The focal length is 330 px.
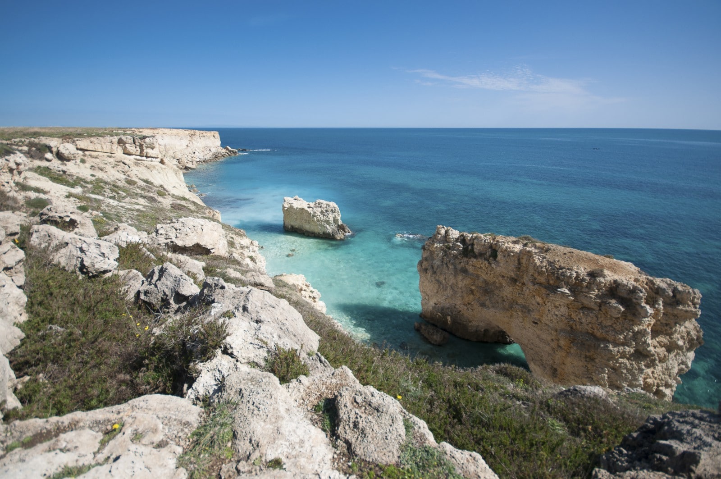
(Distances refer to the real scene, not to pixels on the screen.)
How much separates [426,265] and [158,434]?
1399 centimetres

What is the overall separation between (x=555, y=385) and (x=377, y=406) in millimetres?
5930

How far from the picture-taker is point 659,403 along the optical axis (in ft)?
25.2

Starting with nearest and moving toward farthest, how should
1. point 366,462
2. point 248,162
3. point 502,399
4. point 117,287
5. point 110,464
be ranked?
point 110,464 → point 366,462 → point 502,399 → point 117,287 → point 248,162

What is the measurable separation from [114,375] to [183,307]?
2130 millimetres

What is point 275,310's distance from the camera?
7.01 metres

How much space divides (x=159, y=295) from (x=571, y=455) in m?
8.26

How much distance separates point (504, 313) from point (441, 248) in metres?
3.95

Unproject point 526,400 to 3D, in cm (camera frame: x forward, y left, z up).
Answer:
(655, -326, -316)

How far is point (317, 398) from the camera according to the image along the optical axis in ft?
16.1

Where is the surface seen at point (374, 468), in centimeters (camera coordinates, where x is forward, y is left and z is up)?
(391, -17, -269)

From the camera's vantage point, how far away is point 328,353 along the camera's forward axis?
6.81m

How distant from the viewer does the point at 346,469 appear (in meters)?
3.88

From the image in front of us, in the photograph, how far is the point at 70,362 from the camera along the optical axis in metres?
5.27

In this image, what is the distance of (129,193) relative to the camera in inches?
926

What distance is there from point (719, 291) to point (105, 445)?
94.3 feet

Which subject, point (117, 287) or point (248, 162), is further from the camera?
point (248, 162)

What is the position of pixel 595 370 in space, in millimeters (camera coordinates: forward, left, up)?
(11117, -7839, -4359)

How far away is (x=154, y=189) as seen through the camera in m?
27.6

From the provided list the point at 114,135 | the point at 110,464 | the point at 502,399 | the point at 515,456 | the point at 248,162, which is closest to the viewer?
the point at 110,464

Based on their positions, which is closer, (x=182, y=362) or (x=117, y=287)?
(x=182, y=362)

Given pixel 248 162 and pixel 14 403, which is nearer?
pixel 14 403

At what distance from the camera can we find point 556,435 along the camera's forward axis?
5297mm
